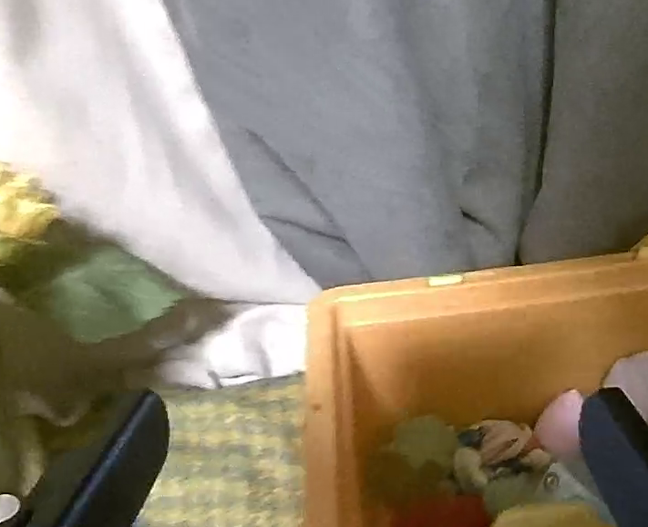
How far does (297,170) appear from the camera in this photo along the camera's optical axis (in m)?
0.330

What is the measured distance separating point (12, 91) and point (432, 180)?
0.259 m

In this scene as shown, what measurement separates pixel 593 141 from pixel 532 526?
0.733 feet

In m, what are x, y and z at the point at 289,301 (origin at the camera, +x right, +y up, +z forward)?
(-0.028, -0.030, 0.445)

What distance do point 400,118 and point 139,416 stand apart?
23.5 cm

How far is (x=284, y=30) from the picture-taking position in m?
0.268

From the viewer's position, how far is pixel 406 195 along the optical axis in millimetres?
323

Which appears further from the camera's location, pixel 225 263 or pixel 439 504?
pixel 225 263

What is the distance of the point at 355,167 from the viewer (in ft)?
1.027

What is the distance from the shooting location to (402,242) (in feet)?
1.123

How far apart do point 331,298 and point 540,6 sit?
8.00 inches

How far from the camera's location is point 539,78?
292mm

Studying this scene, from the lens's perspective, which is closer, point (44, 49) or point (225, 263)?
point (44, 49)

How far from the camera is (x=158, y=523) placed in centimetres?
34.1

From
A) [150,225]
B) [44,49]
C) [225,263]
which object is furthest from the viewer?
[225,263]

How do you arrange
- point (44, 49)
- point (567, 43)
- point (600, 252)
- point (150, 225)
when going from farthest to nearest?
1. point (150, 225)
2. point (600, 252)
3. point (44, 49)
4. point (567, 43)

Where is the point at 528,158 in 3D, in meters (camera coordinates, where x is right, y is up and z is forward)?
(0.123, 0.064, 0.320)

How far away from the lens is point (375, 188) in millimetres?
321

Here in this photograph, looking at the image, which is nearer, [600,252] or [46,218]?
[46,218]

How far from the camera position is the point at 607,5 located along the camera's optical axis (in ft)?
0.791

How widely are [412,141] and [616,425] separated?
23.5 cm

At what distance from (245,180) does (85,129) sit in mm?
128

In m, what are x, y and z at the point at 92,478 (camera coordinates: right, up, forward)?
(-0.038, -0.035, 0.082)
